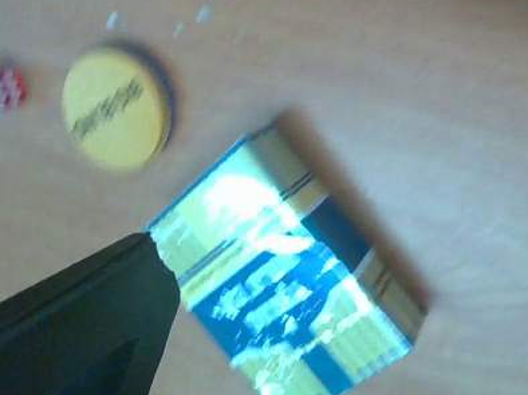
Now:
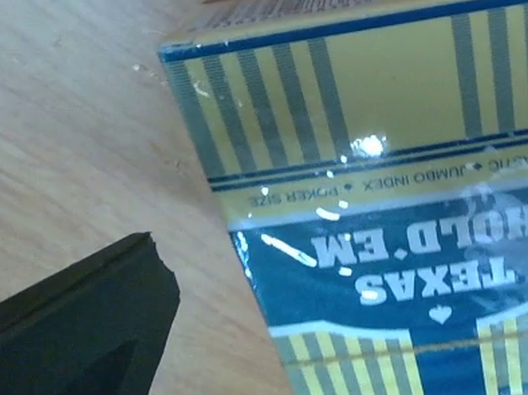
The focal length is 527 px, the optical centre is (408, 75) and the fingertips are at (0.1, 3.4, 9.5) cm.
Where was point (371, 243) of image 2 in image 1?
[240, 293]
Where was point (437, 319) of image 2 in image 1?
[291, 329]
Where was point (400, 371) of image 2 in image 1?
[302, 371]
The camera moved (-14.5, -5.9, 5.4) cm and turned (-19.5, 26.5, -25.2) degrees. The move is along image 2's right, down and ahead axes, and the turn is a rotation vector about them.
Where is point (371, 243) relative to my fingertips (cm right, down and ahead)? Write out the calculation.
Match in image 1: (240, 293)
Lens distortion: small
Corrected for the turn = (240, 293) rotated by (19.5, -26.5, 25.2) degrees = (-141, -35)
Shift in x = -141 - 371 = -512 px
Pixels from centre = -141 - 408 = -549 px
Depth = (focal length * move right - pixels from centre * move ahead) / shift = (527 * (-14.5) - (-549) * 5.4) / (-512) = (-7641.5 - (-2964.6)) / (-512) = -4676.9 / (-512) = 9.1 cm
Right of the camera = (x - centre x) * depth / focal length = (371 - 408) * 9.1 / 527 = -0.6 cm
Down from the camera = (y - centre y) * depth / focal length = (243 - 75) * 9.1 / 527 = 2.9 cm
Offset = (right, down, depth) - fingertips = (-0.6, 2.9, 9.1) - (0.1, 3.4, 9.5) = (-0.7, -0.5, -0.4) cm
Is that point where the fingertips would close? yes
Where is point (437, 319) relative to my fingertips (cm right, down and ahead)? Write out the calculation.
Match in image 1: (291, 329)
Lens distortion: small
Corrected for the turn = (291, 329) rotated by (19.5, -26.5, 25.2) degrees = (-72, 30)
Shift in x = -72 - 437 = -509 px
Pixels from centre = -72 - 408 = -480 px
Depth = (focal length * move right - pixels from centre * move ahead) / shift = (527 * (-14.5) - (-480) * 5.4) / (-509) = (-7641.5 - (-2592)) / (-509) = -5049.5 / (-509) = 9.9 cm
Right of the camera = (x - centre x) * depth / focal length = (437 - 408) * 9.9 / 527 = 0.5 cm
Down from the camera = (y - centre y) * depth / focal length = (319 - 75) * 9.9 / 527 = 4.6 cm
Offset = (right, down, depth) - fingertips = (0.5, 4.6, 9.9) - (0.1, 3.4, 9.5) = (0.4, 1.2, 0.4) cm
Is that point where the fingertips would close? maybe
